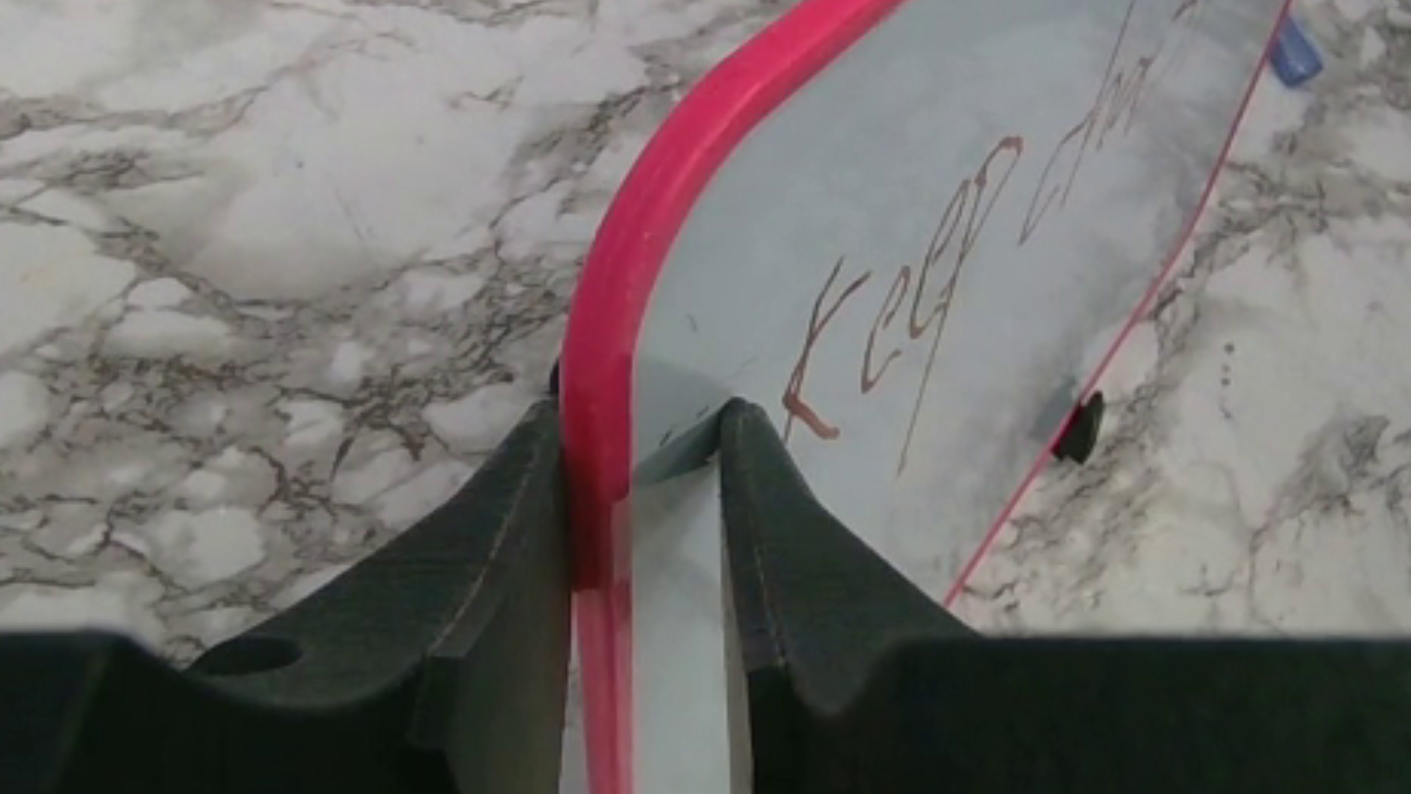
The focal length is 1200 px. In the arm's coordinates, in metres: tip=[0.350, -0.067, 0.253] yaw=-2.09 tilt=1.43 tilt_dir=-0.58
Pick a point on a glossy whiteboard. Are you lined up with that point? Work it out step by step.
Glossy whiteboard: pixel (899, 227)
Where the gripper would land if lowered vertically: (649, 431)
Error right in the image: about 0.036 m
Error up in the image: about 0.037 m
Image right, in the arm's axes = (cos(yaw), sin(yaw)) = (cos(-2.09), sin(-2.09)) = (-0.496, -0.868)
Image up, in the arm's axes = (-sin(yaw), cos(yaw)) = (0.868, -0.496)
Move = error right * image right + error up * image up = 0.036 * (-0.496, -0.868) + 0.037 * (0.868, -0.496) = (0.014, -0.050) m
Target = tip + move = (0.350, -0.067) + (0.014, -0.050) = (0.364, -0.117) m
Length of the move = sqrt(0.014^2 + (-0.050)^2) = 0.052 m
Lined up (within 0.02 m)? 0.052 >= 0.02, so no
